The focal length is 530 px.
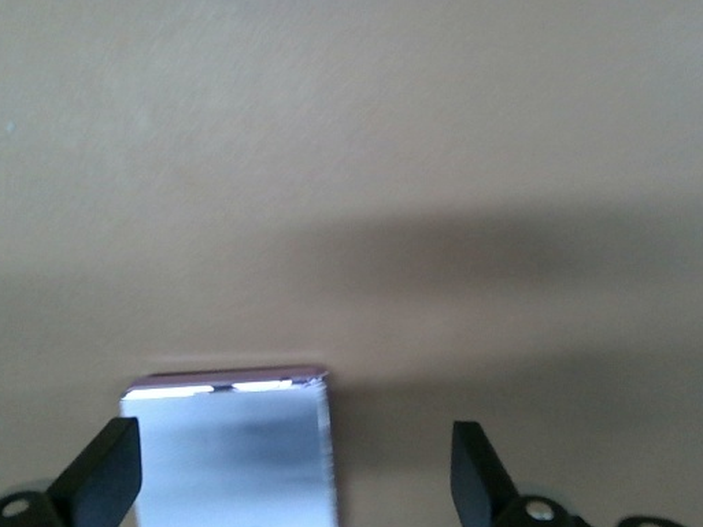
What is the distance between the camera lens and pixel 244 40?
185 millimetres

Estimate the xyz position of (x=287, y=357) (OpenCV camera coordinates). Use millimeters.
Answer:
(-25, 36, 204)

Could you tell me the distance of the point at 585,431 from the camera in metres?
0.202

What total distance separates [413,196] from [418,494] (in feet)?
0.380

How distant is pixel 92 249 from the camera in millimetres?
200

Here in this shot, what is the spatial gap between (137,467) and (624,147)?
0.616 feet

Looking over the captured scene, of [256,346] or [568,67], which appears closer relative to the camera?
[568,67]

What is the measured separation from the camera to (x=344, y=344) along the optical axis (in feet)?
0.661

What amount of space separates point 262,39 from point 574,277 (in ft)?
0.463

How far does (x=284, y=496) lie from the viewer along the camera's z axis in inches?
7.84

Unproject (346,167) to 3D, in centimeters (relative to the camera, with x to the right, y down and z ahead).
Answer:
(-0.2, -3.5, 19.1)

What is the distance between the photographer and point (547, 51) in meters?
0.181

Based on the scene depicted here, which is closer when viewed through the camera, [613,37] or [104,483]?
[104,483]

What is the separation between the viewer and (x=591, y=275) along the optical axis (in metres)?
0.193

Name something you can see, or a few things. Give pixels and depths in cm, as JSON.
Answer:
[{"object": "phone", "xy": [237, 472], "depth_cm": 19.8}]

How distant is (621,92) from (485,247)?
71mm

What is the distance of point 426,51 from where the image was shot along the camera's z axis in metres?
0.183
